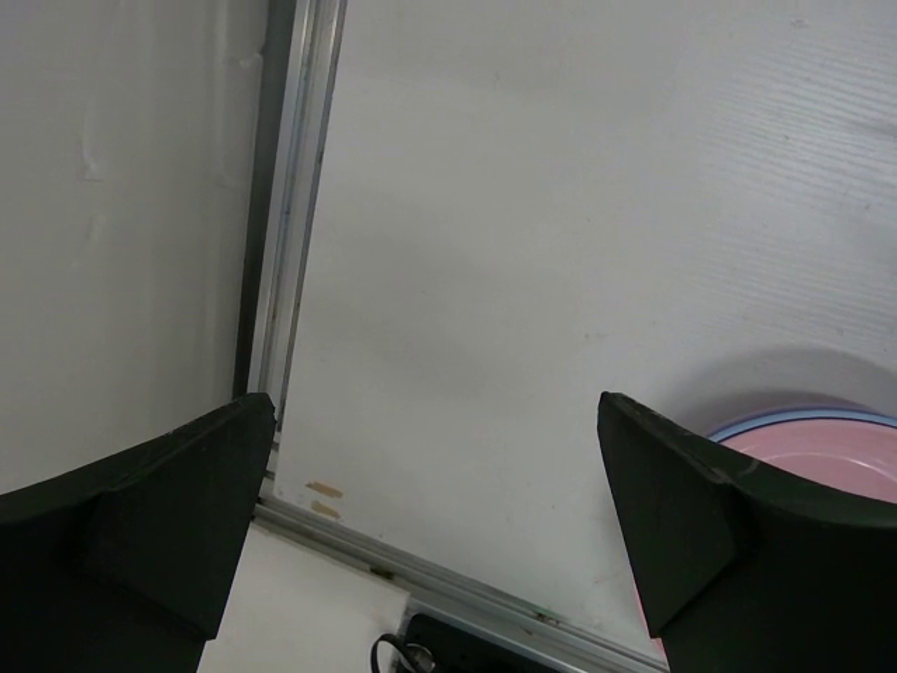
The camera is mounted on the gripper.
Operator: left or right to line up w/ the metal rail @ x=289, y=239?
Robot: left
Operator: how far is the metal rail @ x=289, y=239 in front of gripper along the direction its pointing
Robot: about 23.2 cm
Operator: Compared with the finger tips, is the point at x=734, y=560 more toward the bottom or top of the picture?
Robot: bottom
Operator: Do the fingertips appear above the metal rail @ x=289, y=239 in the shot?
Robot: no
